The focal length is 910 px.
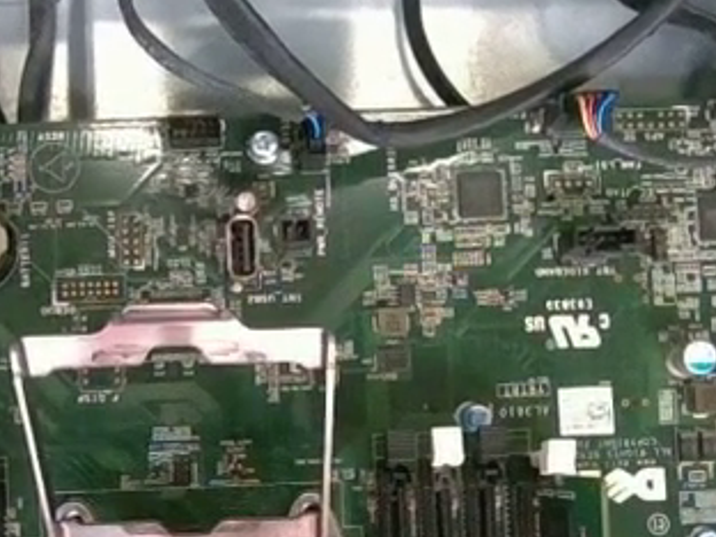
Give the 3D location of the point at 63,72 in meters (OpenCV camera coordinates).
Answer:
(-0.077, -0.051, 0.237)

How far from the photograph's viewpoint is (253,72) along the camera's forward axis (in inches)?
9.46

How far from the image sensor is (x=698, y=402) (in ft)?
0.724

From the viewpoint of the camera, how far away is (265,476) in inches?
8.24

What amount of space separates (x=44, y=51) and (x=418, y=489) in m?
0.146

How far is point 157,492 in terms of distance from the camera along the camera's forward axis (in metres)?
0.205

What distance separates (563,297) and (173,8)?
123 mm

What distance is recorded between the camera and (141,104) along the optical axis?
0.776 feet

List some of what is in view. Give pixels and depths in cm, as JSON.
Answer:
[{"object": "cpu cover", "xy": [173, 329], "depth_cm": 21.2}]

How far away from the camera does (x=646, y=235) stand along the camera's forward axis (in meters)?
0.231

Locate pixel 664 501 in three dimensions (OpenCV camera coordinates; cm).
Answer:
(7.2, 5.5, 22.0)

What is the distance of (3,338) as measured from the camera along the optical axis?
20.8cm

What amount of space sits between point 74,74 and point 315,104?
77 mm

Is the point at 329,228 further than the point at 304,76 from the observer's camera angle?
Yes

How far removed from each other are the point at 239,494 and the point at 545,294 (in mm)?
87

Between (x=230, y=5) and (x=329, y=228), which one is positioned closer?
(x=230, y=5)

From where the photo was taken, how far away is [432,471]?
20.6cm
